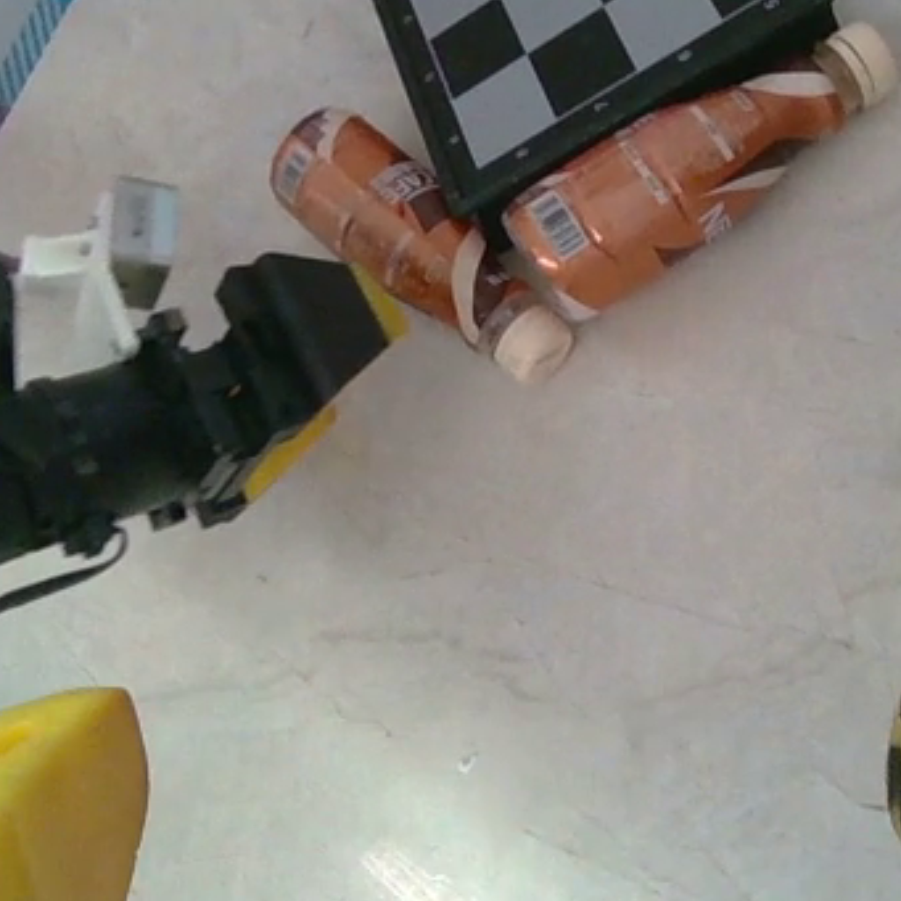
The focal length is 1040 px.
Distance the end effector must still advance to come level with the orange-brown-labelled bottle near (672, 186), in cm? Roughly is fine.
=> Around 32 centimetres
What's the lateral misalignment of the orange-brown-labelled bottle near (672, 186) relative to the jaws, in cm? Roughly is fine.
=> 6 centimetres right
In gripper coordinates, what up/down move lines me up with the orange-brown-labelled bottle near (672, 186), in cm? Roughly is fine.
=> 5 centimetres down
